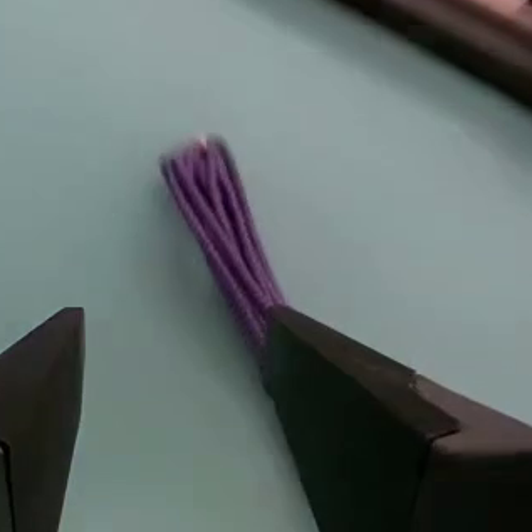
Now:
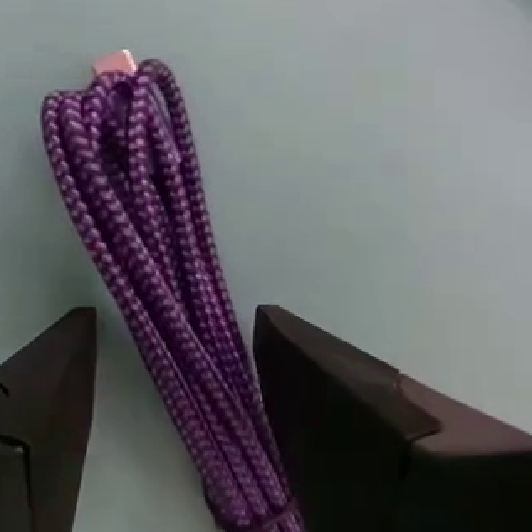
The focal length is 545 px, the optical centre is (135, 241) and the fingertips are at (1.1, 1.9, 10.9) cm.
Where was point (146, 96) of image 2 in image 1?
[216, 156]
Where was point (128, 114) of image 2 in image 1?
[207, 168]
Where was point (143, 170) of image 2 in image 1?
[219, 201]
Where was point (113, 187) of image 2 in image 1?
[204, 212]
